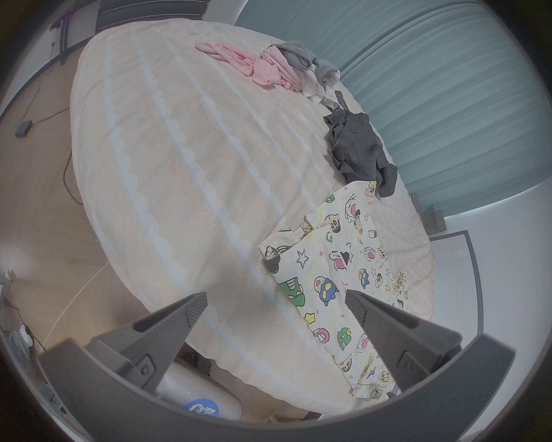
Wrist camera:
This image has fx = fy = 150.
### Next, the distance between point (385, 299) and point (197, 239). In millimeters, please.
Roughly 473 millimeters

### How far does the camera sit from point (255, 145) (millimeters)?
Roughly 230 millimeters

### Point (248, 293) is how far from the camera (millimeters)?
Roughly 165 millimeters

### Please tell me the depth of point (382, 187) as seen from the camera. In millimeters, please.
Roughly 411 millimeters

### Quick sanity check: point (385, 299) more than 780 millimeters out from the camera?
Nope

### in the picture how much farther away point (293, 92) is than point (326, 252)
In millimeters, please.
Roughly 132 millimeters

